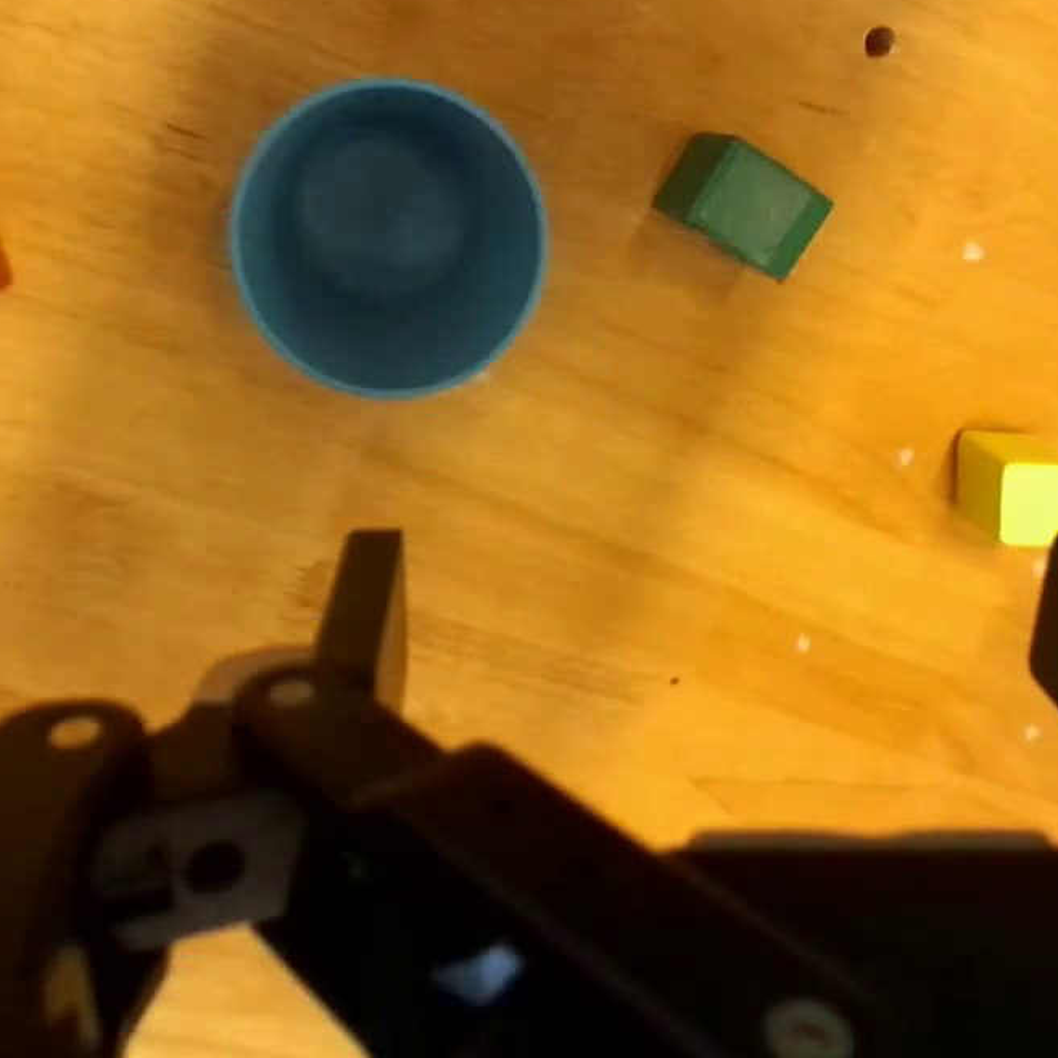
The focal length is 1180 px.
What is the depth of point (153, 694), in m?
0.440
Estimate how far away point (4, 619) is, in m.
0.424
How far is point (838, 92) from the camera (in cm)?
40.0
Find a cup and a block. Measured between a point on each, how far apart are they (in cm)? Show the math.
Cup: pixel (390, 234), depth: about 39.3 cm
Block: pixel (733, 194), depth: about 36.0 cm
Offset in the image plane: about 10.8 cm
Depth offset = 39.3 - 36.0 = 3.3 cm
Total distance = sqrt(offset in the image plane^2 + depth offset^2) = sqrt(10.8^2 + 3.3^2) = 11.3 cm
